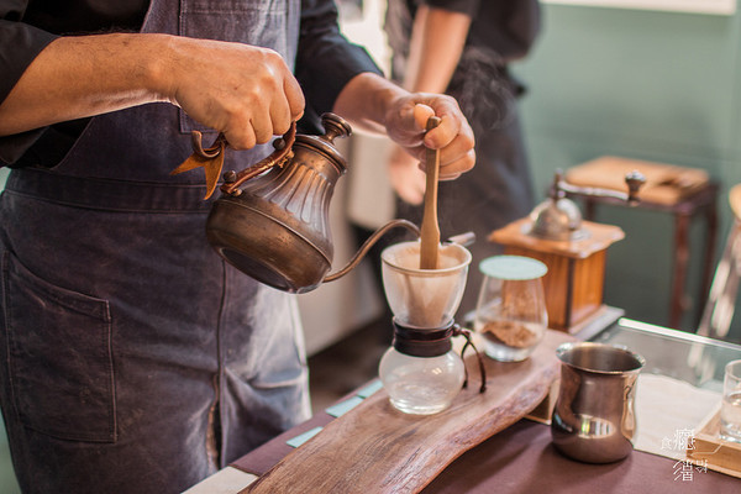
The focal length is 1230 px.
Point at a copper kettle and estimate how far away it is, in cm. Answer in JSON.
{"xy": [285, 210], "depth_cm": 111.3}
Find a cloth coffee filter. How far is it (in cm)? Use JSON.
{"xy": [424, 284], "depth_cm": 121.0}
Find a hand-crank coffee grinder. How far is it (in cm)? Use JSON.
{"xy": [568, 250], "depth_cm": 157.4}
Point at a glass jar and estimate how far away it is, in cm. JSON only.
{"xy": [511, 306], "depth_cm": 138.6}
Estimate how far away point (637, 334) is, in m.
1.575
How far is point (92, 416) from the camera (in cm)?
131.8
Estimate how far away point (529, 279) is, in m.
1.370
